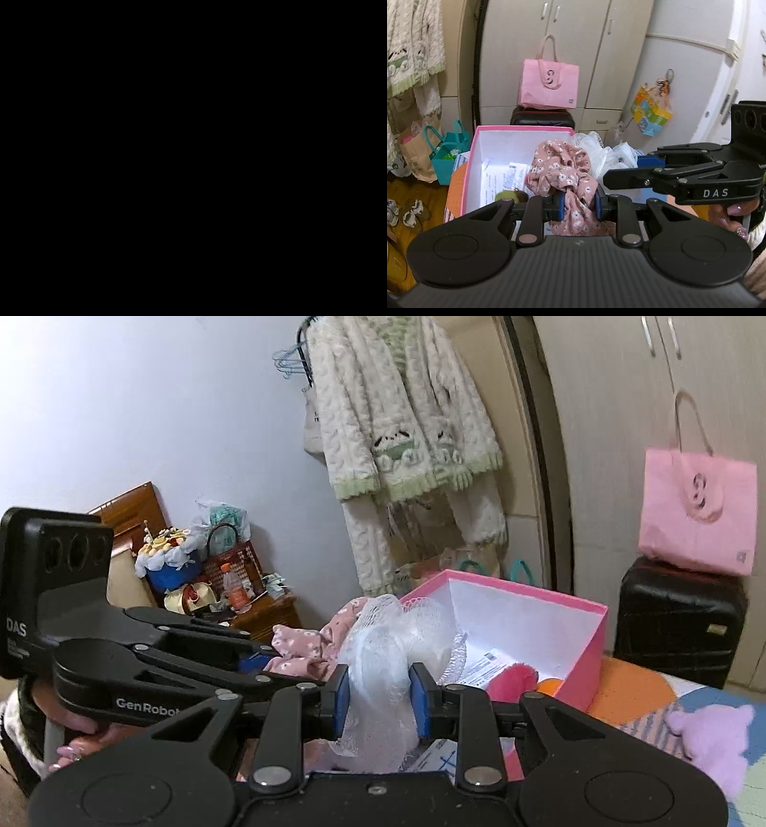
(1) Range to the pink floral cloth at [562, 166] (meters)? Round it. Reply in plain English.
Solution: Close to 0.15 m.
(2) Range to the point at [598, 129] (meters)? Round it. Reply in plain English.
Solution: Close to 1.38 m.
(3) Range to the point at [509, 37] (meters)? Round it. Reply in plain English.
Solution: Close to 0.76 m.
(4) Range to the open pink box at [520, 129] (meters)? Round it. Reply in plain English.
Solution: Close to 0.34 m.
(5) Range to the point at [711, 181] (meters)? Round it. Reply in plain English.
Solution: Close to 0.10 m.
